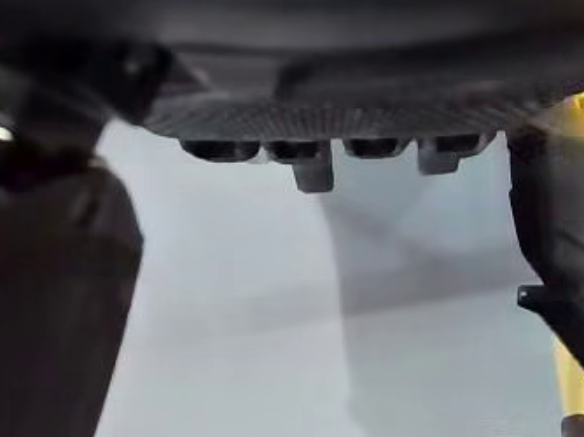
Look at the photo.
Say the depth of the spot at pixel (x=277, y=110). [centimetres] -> 7.3 centimetres
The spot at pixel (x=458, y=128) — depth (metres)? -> 0.079 metres
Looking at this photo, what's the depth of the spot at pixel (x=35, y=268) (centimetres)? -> 6.3 centimetres
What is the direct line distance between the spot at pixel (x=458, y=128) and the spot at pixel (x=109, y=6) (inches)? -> 2.0 inches
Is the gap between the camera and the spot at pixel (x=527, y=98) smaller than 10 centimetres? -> yes
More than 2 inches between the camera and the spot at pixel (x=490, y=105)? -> yes
